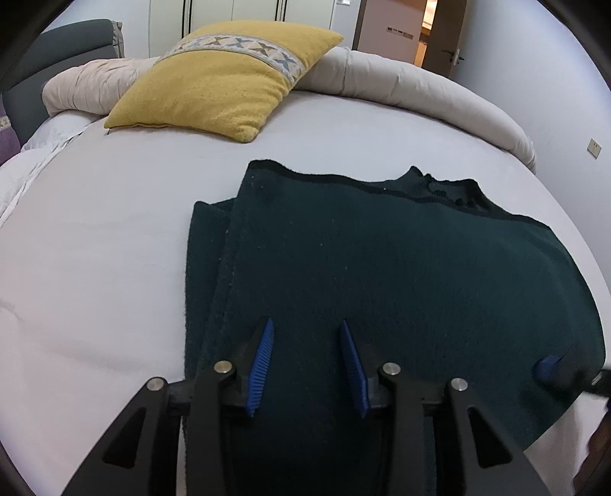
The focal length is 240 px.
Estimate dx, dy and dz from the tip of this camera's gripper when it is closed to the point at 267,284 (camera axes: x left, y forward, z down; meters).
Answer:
(0.021, 0.002, -0.023)

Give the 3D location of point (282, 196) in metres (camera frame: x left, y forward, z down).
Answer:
(0.018, 0.176, -0.052)

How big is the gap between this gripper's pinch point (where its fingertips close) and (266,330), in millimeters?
30

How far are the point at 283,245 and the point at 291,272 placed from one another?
0.020 m

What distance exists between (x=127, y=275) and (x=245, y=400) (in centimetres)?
13.4

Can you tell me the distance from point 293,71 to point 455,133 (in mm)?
429

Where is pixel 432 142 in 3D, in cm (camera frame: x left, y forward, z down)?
(-24.3, 35.9, -23.5)

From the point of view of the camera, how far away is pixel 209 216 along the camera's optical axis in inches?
6.43

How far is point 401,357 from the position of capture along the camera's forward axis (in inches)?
4.50

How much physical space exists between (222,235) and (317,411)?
12.6 cm

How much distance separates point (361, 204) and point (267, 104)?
234mm

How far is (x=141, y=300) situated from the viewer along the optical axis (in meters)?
0.125

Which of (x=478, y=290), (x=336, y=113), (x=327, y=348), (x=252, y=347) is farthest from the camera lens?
(x=336, y=113)

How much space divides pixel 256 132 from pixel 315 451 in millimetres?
330

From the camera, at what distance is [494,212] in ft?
0.706

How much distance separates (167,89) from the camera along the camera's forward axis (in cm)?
25.2

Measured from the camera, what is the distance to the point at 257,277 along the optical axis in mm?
134

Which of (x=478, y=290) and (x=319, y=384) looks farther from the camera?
(x=478, y=290)

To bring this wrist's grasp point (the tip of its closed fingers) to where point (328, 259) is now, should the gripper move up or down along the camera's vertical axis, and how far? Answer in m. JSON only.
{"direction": "up", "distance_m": 0.038}

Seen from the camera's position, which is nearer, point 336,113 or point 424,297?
point 424,297

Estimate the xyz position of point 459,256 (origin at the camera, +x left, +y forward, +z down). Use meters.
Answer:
(-0.125, 0.161, -0.007)

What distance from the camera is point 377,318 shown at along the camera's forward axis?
128 millimetres

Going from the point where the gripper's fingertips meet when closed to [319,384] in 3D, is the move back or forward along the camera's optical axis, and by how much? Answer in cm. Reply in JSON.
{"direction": "back", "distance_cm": 2.5}

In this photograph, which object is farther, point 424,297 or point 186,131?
point 186,131

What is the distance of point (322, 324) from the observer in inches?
4.88

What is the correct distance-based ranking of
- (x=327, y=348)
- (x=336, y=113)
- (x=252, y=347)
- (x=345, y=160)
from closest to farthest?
(x=252, y=347), (x=327, y=348), (x=345, y=160), (x=336, y=113)

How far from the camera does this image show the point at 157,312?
0.403ft
